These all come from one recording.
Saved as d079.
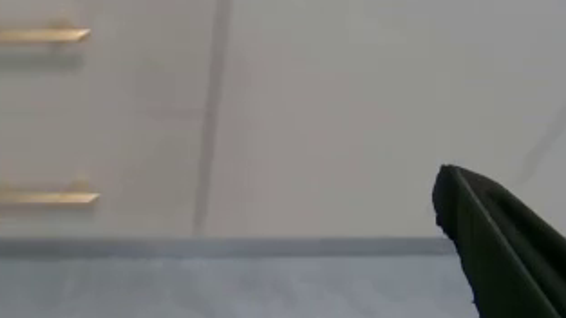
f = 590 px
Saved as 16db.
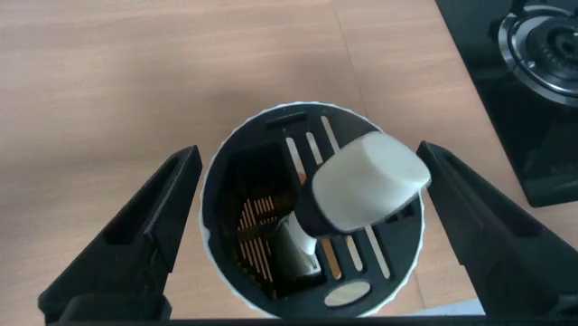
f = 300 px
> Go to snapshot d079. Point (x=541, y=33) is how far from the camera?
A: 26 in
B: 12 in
A
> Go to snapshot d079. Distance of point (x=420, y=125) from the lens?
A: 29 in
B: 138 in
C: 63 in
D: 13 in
A
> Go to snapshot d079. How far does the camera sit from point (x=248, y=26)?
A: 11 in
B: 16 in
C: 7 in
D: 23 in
D
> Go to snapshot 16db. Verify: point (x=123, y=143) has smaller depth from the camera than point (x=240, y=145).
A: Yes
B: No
B
